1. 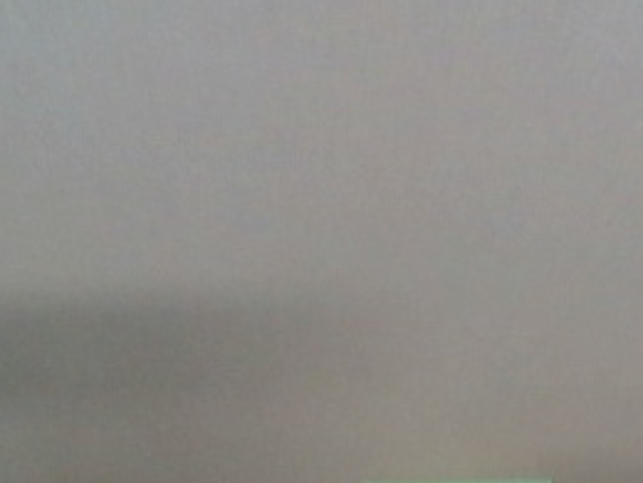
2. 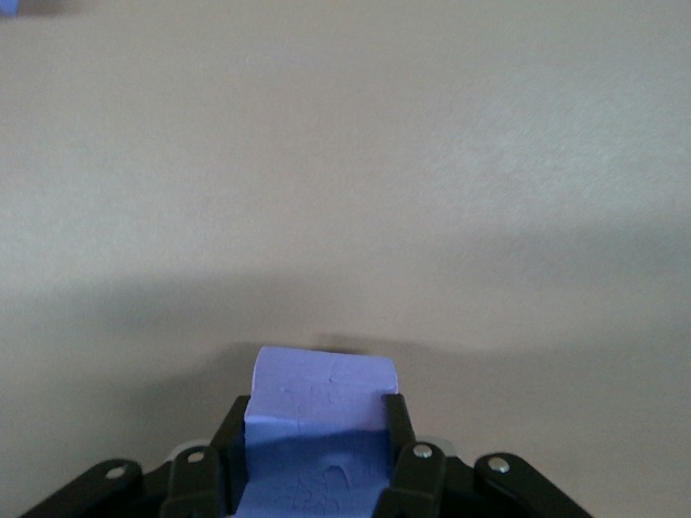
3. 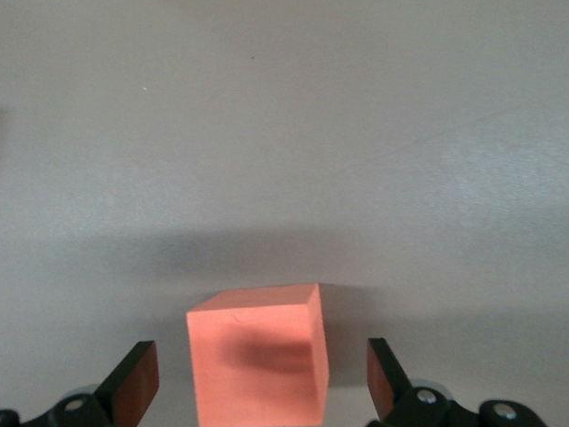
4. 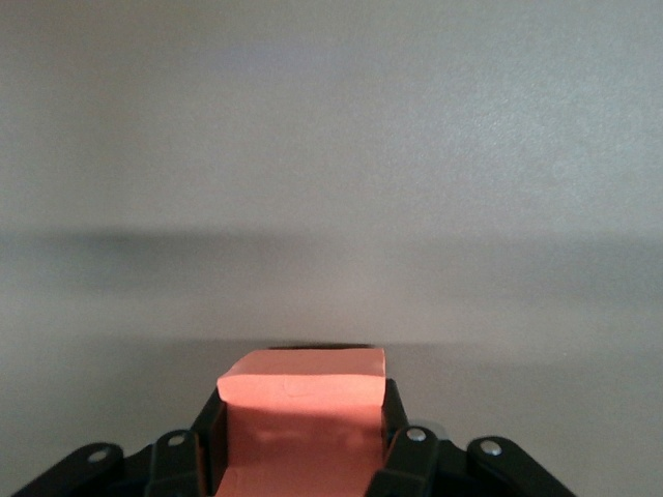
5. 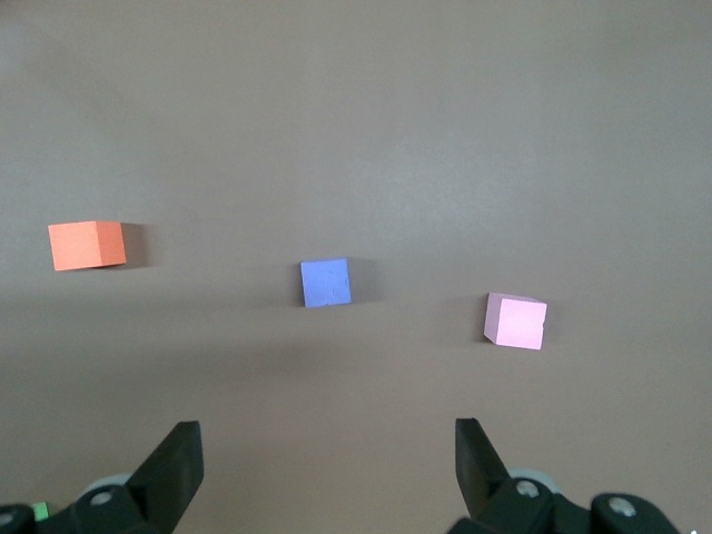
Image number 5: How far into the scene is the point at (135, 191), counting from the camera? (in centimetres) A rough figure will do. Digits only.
61

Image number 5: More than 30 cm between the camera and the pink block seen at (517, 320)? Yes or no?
yes

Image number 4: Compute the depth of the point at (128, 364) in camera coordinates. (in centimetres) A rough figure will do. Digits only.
20

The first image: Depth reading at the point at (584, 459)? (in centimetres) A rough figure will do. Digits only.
28

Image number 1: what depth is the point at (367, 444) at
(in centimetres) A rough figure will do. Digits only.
30

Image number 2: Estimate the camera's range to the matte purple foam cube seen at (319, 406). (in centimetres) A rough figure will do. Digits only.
14

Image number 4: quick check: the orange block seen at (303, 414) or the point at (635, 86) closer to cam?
orange block seen at (303, 414)

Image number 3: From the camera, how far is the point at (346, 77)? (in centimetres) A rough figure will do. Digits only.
22

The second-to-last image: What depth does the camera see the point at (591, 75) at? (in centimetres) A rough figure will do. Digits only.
17

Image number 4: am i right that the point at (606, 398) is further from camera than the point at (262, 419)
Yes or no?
yes

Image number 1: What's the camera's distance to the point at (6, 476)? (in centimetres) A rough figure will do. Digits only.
31

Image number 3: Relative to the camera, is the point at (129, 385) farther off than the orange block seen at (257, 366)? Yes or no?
no

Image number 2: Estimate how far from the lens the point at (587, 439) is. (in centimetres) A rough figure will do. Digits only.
23

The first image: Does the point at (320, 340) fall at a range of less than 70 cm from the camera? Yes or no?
yes

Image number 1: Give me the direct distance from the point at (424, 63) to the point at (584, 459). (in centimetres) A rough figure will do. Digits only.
13

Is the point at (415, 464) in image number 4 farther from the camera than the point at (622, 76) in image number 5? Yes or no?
no

